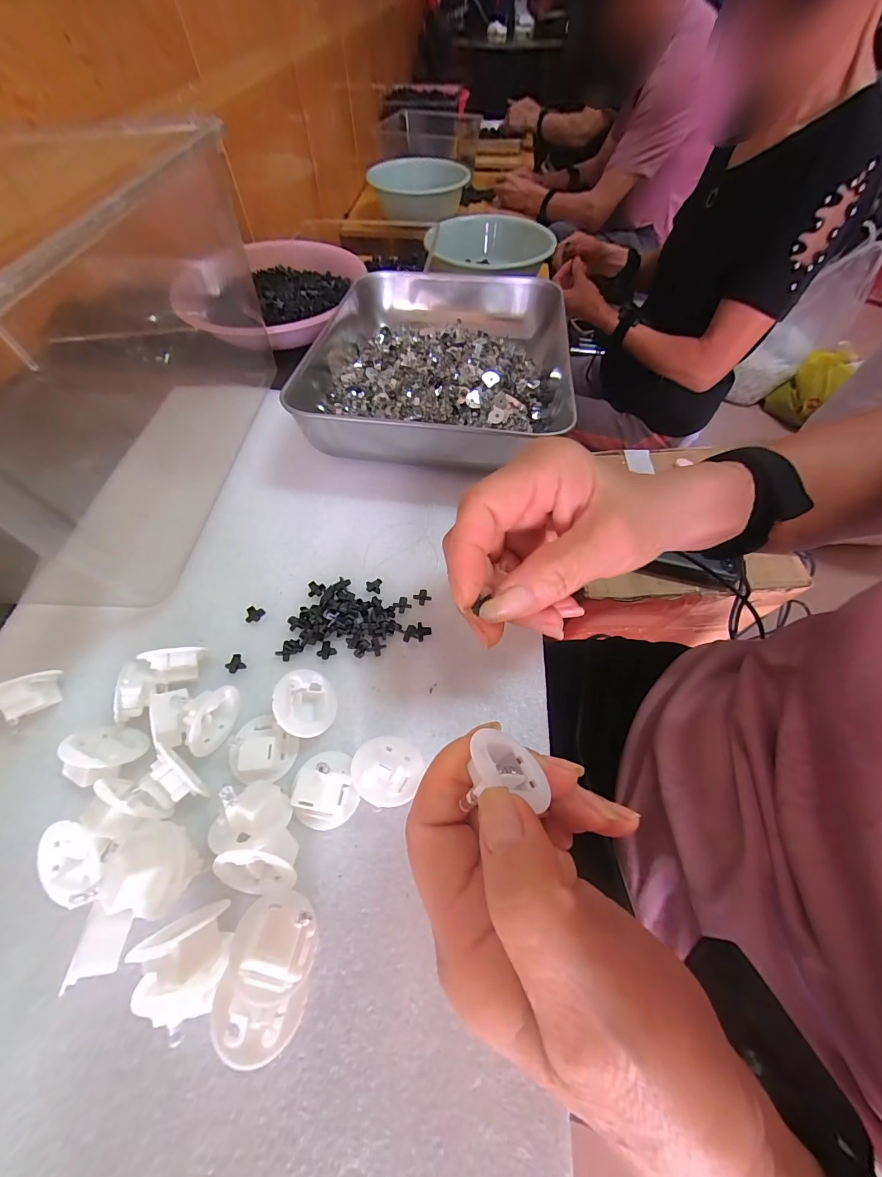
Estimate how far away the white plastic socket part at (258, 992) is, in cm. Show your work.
Edges: (295, 891), (238, 1071)
Real size ≈ 7.1 cm
Size in pixels = √((295 − 238)² + (1071 − 891)²) = 189 px
Focal length ≈ 390 px
Depth = focal length × real size ÷ size in pixels = 390 × 7.1 ÷ 189 = 14.7 cm
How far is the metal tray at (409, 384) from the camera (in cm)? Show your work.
Edges: (281, 389), (575, 401)
Real size ≈ 24.8 cm
Size in pixels = √((575 − 281)² + (401 − 389)²) = 294 px
Depth = focal length × real size ÷ size in pixels = 390 × 24.8 ÷ 294 = 32.9 cm
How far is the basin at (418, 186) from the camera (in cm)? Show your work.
Edges: (366, 178), (470, 178)
Real size ≈ 33.2 cm
Size in pixels = 470 − 366 = 104 px
Depth = focal length × real size ÷ size in pixels = 390 × 33.2 ÷ 104 = 124.5 cm
